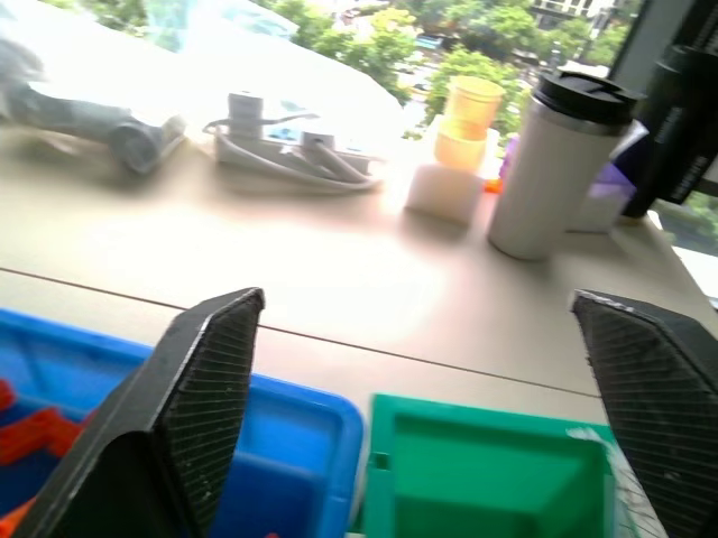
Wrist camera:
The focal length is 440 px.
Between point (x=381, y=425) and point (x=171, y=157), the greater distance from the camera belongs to point (x=171, y=157).
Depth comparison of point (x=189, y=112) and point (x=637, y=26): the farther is point (x=637, y=26).
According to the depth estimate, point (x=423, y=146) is 16.9 inches from the camera.
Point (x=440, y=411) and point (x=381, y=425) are 1.1 inches apart.
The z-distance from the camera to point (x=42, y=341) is 8.5 inches.
